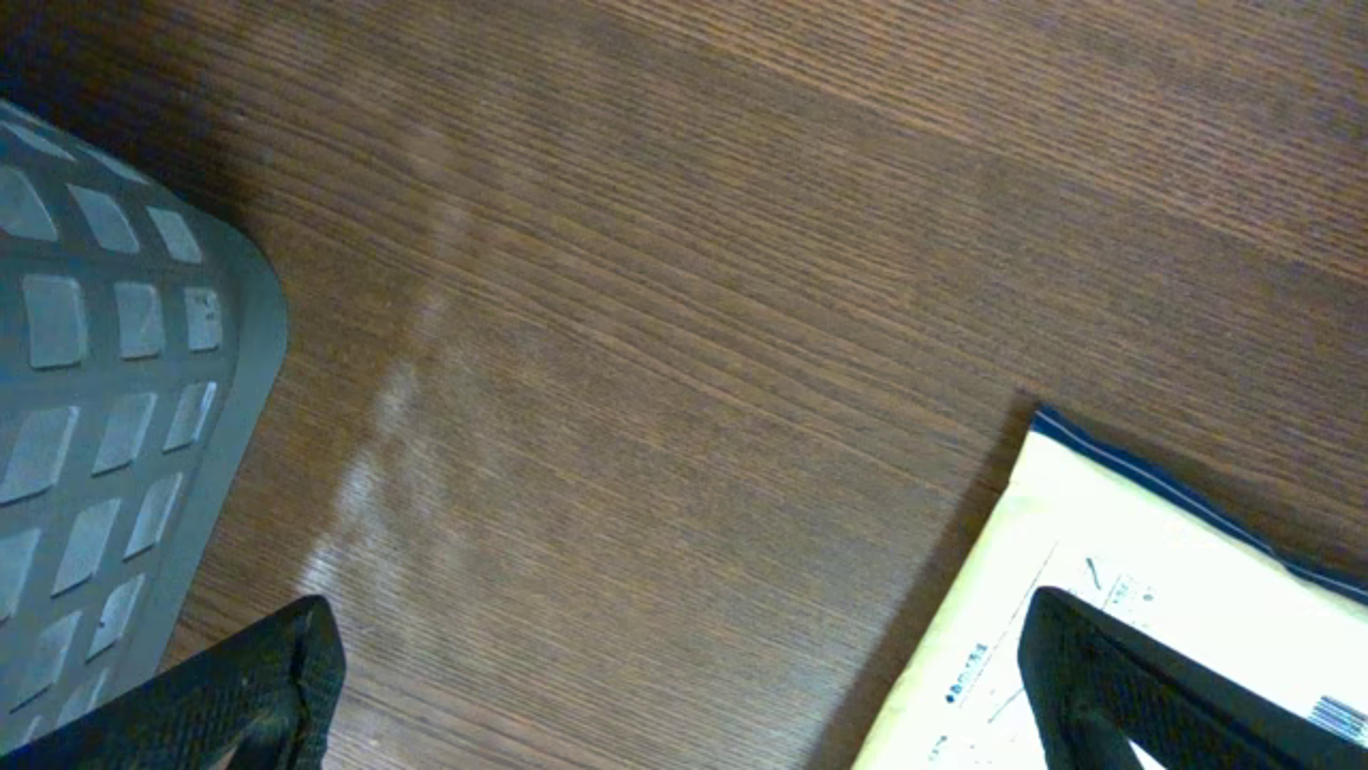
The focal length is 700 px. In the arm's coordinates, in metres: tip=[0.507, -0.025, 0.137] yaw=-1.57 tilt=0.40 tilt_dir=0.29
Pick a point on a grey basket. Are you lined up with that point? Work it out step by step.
Grey basket: pixel (107, 364)
Where the gripper would land: (731, 454)
Offset right in the picture ≈ -0.146 m
Offset up in the picture ≈ 0.033 m
Picture right, in the arm's axes = (cos(yaw), sin(yaw)) = (cos(-1.57), sin(-1.57)) = (0.001, -1.000)
Picture up, in the arm's axes = (-sin(yaw), cos(yaw)) = (1.000, 0.001)
Move = offset right × picture right + offset up × picture up = -0.146 × (0.001, -1.000) + 0.033 × (1.000, 0.001) = (0.033, 0.146) m
Goal = tip + move = (0.507, -0.025) + (0.033, 0.146) = (0.540, 0.121) m
Length of the move = √(0.033² + 0.146²) = 0.150 m
Lined up (within 0.02 m)? 0.150 ≥ 0.02, so no
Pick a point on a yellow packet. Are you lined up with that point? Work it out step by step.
Yellow packet: pixel (1198, 578)
Where the gripper would land: (731, 454)
Offset right in the picture ≈ 0.135 m
Offset up in the picture ≈ -0.027 m
Picture right, in the arm's axes = (cos(yaw), sin(yaw)) = (cos(-1.57), sin(-1.57)) = (0.001, -1.000)
Picture up, in the arm's axes = (-sin(yaw), cos(yaw)) = (1.000, 0.001)
Move = offset right × picture right + offset up × picture up = 0.135 × (0.001, -1.000) + (-0.027) × (1.000, 0.001) = (-0.027, -0.135) m
Goal = tip + move = (0.507, -0.025) + (-0.027, -0.135) = (0.480, -0.160) m
Length of the move = √((-0.027)² + (-0.135)²) = 0.138 m
Lined up (within 0.02 m)? 0.138 ≥ 0.02, so no
